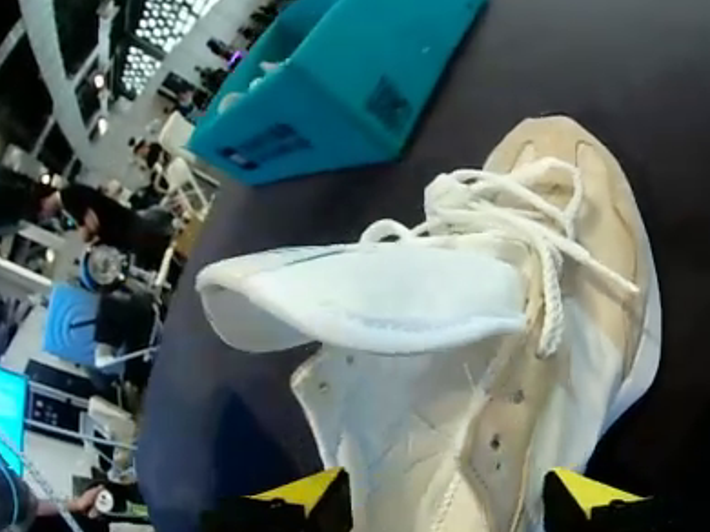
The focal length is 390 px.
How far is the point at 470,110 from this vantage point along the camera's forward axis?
31.4 centimetres

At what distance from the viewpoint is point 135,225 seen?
8.356 ft

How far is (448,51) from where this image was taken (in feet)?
1.214

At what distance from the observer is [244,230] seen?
1.879 feet

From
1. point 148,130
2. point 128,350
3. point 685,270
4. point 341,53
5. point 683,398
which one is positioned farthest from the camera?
point 148,130

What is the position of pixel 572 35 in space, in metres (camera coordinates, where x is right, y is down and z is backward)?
(0.178, -0.226, -0.268)

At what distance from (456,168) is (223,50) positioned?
7036 millimetres

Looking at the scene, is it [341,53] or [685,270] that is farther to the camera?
[341,53]

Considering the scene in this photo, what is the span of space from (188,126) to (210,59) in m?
4.173

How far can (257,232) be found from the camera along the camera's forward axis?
20.87 inches

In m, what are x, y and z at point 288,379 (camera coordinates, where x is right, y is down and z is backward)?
(-0.064, 0.102, -0.342)

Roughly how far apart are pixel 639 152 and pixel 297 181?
40.2cm

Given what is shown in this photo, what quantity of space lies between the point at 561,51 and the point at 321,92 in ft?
0.685

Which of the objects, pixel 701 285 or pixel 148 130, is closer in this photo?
pixel 701 285

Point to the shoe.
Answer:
(461,337)

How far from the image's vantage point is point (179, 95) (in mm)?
5632

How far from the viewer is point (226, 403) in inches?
16.70

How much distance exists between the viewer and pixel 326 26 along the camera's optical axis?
278mm
